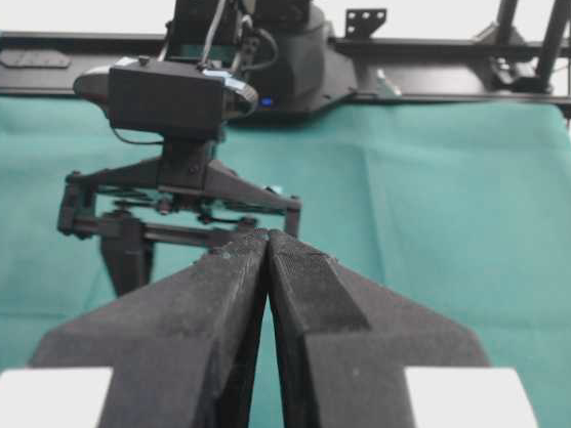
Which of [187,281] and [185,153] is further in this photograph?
[185,153]

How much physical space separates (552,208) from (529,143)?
10.6cm

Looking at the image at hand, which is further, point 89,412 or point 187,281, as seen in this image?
point 187,281

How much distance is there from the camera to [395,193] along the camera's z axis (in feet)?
1.984

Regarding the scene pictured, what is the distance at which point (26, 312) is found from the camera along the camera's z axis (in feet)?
1.520

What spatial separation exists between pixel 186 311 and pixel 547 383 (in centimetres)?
43.6

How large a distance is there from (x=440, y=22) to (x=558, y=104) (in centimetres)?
23.1

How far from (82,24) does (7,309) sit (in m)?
0.551

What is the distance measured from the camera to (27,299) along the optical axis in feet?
1.555

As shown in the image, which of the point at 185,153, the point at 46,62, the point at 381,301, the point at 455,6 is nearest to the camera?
the point at 381,301

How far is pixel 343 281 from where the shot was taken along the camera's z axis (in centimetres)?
8.3

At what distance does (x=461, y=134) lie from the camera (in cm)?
69.0

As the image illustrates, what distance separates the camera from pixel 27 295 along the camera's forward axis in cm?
47.7

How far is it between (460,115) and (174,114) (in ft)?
1.531

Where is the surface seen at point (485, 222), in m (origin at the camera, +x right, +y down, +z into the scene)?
(0.174, 0.008, 0.575)

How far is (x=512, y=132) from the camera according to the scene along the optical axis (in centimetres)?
69.3

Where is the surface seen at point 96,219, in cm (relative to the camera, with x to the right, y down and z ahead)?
(-10.6, 0.3, 36.2)

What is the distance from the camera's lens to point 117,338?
5.9cm

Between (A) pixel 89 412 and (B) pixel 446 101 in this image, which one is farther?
(B) pixel 446 101

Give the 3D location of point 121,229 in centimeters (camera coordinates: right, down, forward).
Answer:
(-9.0, 0.9, 35.4)

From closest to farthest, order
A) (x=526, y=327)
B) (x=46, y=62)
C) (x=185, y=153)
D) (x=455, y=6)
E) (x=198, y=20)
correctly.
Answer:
(x=185, y=153) → (x=526, y=327) → (x=198, y=20) → (x=46, y=62) → (x=455, y=6)

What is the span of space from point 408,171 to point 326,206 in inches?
4.02

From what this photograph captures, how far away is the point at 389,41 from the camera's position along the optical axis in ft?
2.779
